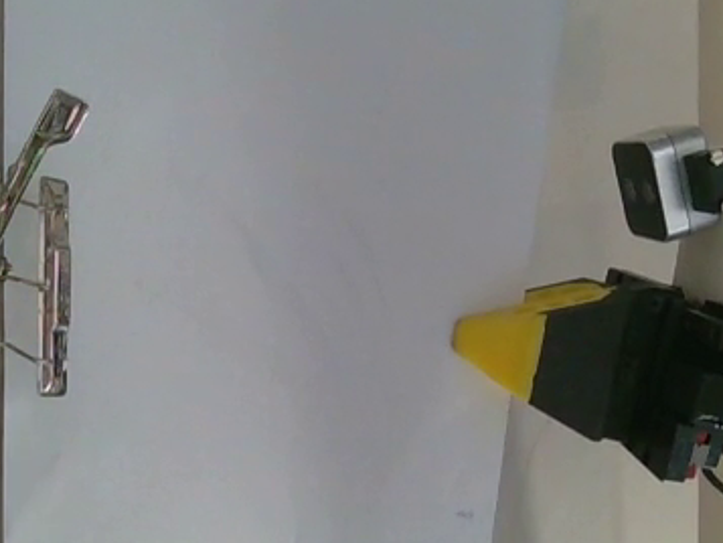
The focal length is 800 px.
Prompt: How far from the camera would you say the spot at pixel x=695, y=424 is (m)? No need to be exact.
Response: ~0.29 metres

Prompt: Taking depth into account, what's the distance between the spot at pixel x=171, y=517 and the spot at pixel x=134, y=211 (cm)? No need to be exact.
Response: ~12 centimetres

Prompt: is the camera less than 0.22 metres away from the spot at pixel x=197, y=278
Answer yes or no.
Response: No

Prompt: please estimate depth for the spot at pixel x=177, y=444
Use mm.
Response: ~311 millimetres

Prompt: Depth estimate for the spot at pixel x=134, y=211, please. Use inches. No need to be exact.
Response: ~12 inches

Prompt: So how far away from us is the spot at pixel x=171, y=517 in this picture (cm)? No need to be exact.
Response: ~31 centimetres

